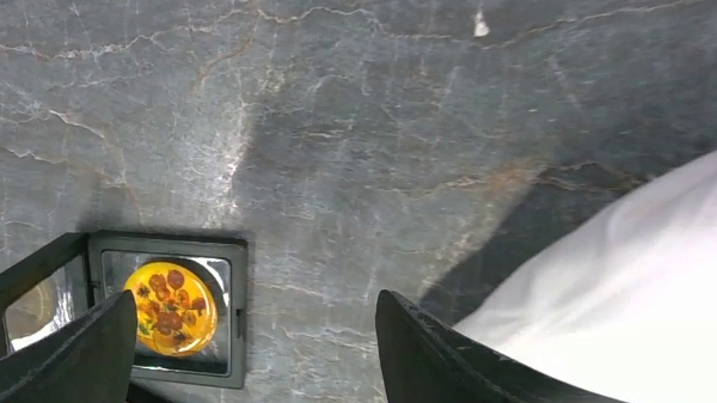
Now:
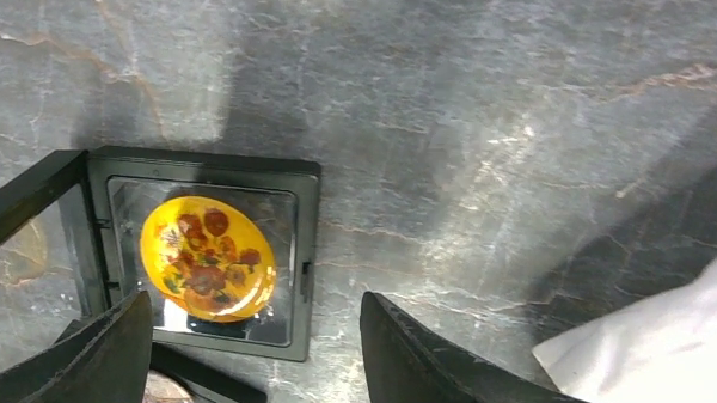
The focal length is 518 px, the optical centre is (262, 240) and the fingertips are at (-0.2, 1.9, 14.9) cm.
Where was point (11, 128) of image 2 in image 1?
[33, 218]
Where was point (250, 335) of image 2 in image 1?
[200, 368]
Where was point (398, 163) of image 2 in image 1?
[297, 239]
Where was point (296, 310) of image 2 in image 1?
[234, 346]
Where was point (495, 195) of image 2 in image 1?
[362, 260]
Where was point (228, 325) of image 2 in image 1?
[184, 361]
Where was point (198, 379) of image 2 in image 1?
out of view
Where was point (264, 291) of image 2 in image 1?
[209, 330]
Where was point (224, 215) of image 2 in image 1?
[181, 274]
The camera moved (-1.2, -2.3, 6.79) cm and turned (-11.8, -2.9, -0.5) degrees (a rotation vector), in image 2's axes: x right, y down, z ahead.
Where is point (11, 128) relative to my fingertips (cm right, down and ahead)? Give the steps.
Same point in image 1: (33, 218)
Lens distortion: small
Corrected for the turn = (33, 218) rotated by (11.8, 2.9, 0.5) degrees = (58, 108)
Disparity in x = 58 - 11 = 47 px
Pixels from centre = 58 - 262 = -204 px
Depth = (focal length * move right - pixels from centre * move ahead) / disparity = (518 * (-1.2) - (-204) * 6.79) / 47 = (-621.6 - (-1385.16)) / 47 = 763.56 / 47 = 16.2 cm
Right of the camera = (x - centre x) * depth / focal length = (11 - 262) * 16.2 / 518 = -7.8 cm
Down from the camera = (y - centre y) * depth / focal length = (128 - 240) * 16.2 / 518 = -3.5 cm
Offset = (right, down, depth) - fingertips = (-7.8, -3.5, 16.2) - (-0.2, 1.9, 14.9) = (-7.6, -5.4, 1.3) cm
Between the fingers? no
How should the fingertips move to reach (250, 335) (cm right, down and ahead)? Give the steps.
Same point in image 1: (200, 368)
Lens distortion: small
Corrected for the turn = (200, 368) rotated by (11.8, 2.9, 0.5) degrees = (227, 258)
Disparity in y = 258 - 335 = -77 px
Pixels from centre = 258 - 240 = 18 px
Depth = (focal length * move down - pixels from centre * move ahead) / disparity = (518 * (-2.3) - 18 * 6.79) / (-77) = (-1191.4 - 122.22) / (-77) = -1313.62 / (-77) = 17.1 cm
Right of the camera = (x - centre x) * depth / focal length = (250 - 262) * 17.1 / 518 = -0.4 cm
Down from the camera = (y - centre y) * depth / focal length = (335 - 240) * 17.1 / 518 = 3.1 cm
Offset = (right, down, depth) - fingertips = (-0.4, 3.1, 17.1) - (-0.2, 1.9, 14.9) = (-0.2, 1.2, 2.2) cm
Between the fingers? no
